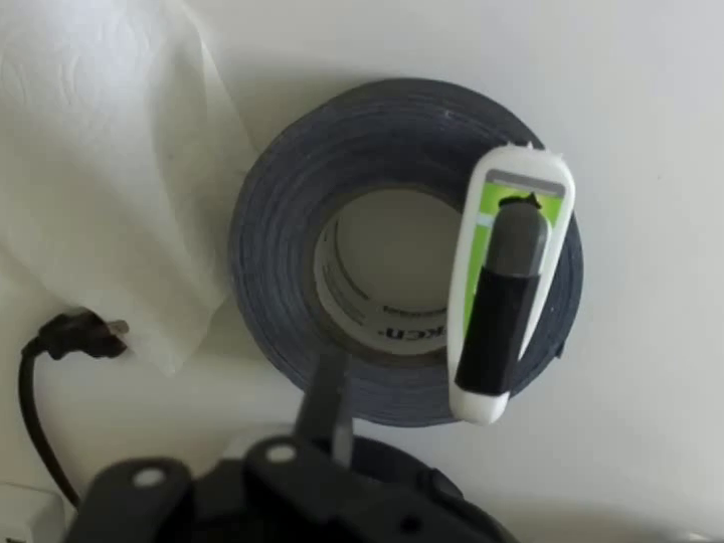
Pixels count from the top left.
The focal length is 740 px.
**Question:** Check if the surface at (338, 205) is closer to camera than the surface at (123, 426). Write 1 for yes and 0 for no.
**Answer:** 1

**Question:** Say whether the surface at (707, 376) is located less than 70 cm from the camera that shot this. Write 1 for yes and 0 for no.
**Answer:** 1

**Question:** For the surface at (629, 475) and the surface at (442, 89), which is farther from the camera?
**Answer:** The surface at (629, 475).

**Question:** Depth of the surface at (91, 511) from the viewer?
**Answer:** 10.1 cm.

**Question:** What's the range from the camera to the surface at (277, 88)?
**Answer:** 34.8 cm.

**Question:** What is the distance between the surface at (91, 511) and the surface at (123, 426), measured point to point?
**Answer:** 35.5 cm.

